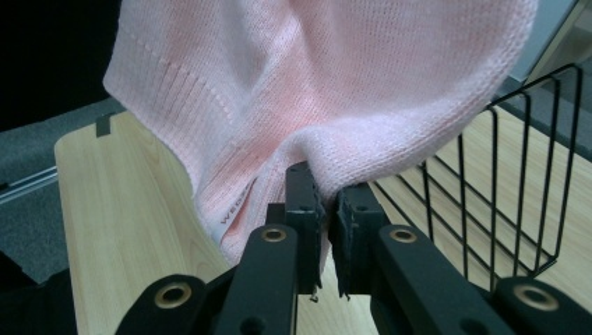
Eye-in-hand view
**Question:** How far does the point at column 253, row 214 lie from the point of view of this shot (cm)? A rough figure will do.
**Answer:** The depth is 14 centimeters.

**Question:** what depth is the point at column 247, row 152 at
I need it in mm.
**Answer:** 141 millimeters or so.

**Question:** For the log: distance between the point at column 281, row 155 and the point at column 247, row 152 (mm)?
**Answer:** 26 millimeters or so.

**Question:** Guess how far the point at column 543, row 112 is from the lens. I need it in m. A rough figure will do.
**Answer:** The camera is 1.26 meters from the point at column 543, row 112.

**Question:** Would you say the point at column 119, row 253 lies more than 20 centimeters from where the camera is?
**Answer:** Yes.

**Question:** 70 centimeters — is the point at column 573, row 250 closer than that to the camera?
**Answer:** Yes.

